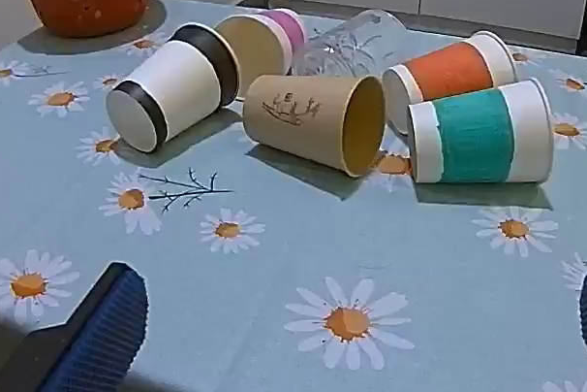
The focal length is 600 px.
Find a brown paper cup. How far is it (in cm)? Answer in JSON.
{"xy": [313, 121], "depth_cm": 39.7}
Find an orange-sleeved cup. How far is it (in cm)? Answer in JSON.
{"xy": [452, 68], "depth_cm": 45.6}
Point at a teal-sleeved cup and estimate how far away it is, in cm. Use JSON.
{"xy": [481, 134], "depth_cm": 38.6}
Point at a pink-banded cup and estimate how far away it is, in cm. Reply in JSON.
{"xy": [261, 42], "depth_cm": 49.1}
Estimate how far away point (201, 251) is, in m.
0.344
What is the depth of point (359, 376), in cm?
27.0
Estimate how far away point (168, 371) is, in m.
0.264
